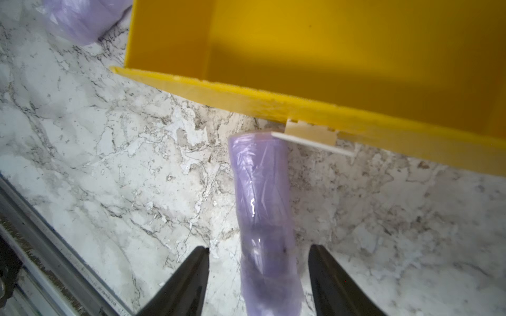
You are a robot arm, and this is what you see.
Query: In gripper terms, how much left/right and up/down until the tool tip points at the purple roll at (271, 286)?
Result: right by 0.4 inches, then down by 0.6 inches
